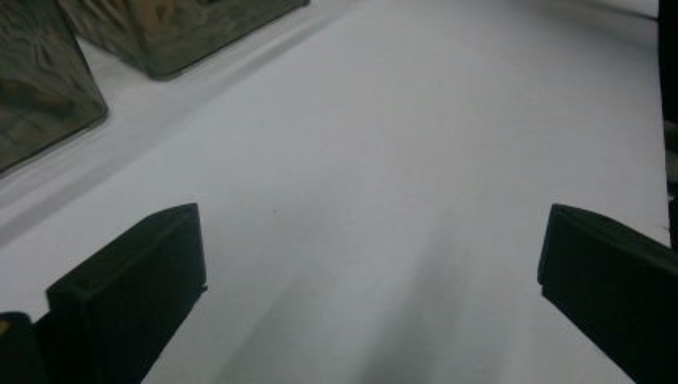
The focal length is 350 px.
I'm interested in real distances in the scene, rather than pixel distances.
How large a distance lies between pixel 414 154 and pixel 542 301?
0.090m

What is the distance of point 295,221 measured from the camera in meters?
0.150

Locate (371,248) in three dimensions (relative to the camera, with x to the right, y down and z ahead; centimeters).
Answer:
(1.4, 2.4, 14.6)

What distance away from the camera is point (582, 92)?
0.246 meters

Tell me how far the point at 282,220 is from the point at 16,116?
113mm

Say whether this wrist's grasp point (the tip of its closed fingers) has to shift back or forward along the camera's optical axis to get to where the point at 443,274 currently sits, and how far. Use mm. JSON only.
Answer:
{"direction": "forward", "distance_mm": 30}

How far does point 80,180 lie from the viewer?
149 mm

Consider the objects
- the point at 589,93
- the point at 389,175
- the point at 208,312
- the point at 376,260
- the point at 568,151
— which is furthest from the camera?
the point at 589,93

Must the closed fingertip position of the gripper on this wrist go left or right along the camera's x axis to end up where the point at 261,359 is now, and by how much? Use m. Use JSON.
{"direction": "left", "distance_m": 0.035}

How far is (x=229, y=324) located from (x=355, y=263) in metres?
0.052

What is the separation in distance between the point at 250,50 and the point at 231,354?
0.185 metres

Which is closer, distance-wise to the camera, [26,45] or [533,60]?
[26,45]

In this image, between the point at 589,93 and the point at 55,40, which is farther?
the point at 589,93

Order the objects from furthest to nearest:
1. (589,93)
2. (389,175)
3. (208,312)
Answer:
(589,93), (389,175), (208,312)

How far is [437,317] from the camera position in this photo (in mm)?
131

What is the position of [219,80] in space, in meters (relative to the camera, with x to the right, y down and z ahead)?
(-0.070, -0.065, 0.203)

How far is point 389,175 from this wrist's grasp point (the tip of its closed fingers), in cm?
6.4

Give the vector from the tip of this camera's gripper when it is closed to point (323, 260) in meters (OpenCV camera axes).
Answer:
(-0.016, 0.020, 0.027)

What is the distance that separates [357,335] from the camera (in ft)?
0.406

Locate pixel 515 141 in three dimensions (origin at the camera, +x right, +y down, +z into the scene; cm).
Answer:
(10.3, -3.0, 20.2)

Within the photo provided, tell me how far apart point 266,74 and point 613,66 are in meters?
0.273

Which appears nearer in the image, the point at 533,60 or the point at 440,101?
the point at 440,101

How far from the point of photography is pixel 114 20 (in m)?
0.176

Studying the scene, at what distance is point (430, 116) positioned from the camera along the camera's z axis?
207mm

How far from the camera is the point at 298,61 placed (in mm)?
225

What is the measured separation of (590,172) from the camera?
0.194 metres

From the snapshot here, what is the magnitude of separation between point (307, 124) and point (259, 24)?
9.8 cm
